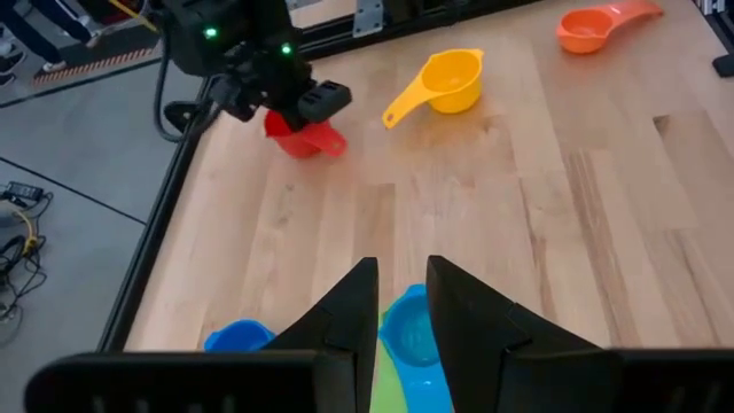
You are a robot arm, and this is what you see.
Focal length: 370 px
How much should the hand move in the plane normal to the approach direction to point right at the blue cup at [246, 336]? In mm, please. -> left by 138 mm and down by 196 mm
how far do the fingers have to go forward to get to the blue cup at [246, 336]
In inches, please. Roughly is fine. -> 8 in
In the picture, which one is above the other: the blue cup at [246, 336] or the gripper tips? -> the gripper tips
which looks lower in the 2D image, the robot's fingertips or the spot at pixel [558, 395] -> the spot at pixel [558, 395]
